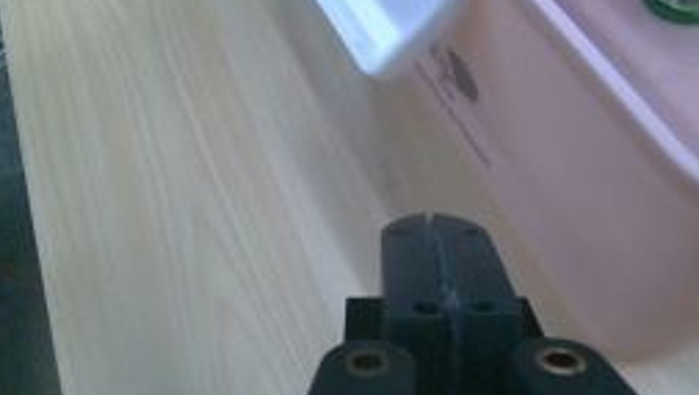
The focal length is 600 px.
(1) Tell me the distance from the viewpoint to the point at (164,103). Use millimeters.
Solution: 292 mm
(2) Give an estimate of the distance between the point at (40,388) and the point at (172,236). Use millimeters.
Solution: 163 mm
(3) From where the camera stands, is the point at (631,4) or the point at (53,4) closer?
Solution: The point at (631,4)
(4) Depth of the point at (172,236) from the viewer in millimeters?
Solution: 257 mm
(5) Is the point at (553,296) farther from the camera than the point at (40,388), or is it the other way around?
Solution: The point at (40,388)
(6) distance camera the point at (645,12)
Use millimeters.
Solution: 257 mm
